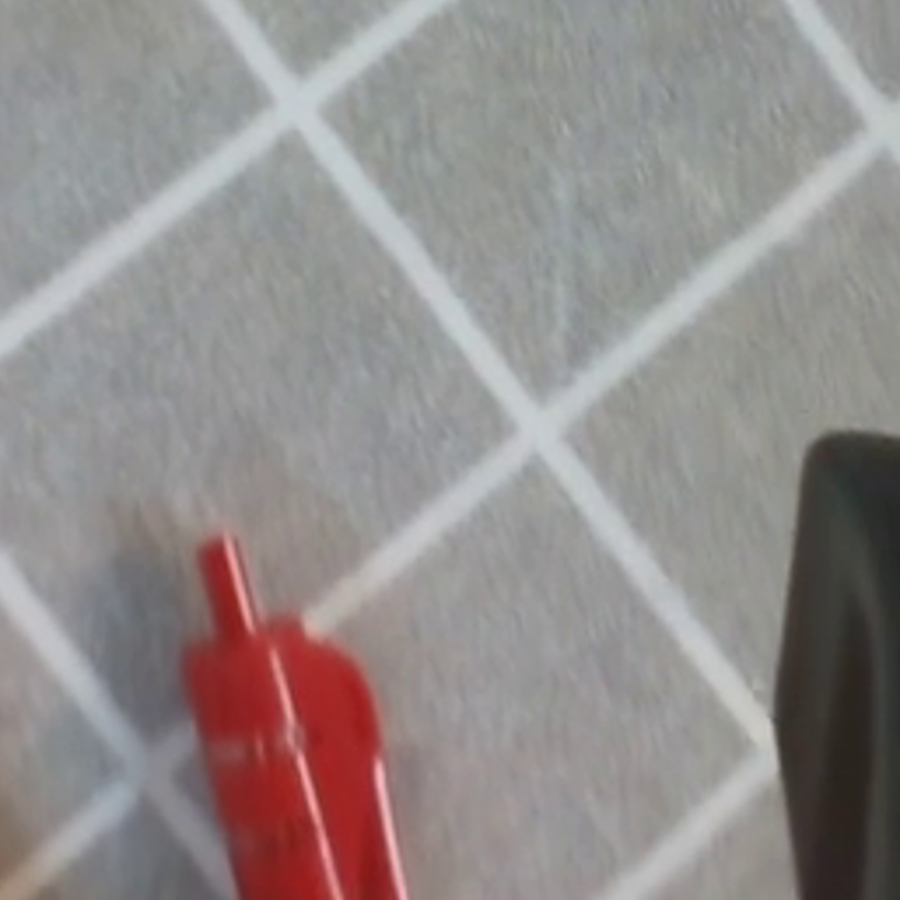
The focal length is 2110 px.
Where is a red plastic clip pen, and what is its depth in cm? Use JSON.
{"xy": [285, 705], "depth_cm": 18.5}
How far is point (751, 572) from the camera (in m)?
0.20
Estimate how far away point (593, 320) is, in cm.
20.4
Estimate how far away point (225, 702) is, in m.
0.18
